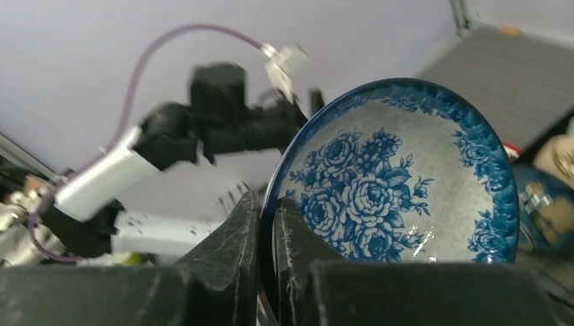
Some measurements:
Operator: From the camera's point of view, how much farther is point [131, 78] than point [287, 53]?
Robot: 267 mm
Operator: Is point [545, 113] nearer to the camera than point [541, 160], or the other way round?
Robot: point [541, 160]
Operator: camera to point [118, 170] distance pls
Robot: 495 mm
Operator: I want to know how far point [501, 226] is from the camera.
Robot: 169 mm
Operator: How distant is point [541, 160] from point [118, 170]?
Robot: 570 mm
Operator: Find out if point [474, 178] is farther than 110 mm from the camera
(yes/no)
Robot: yes
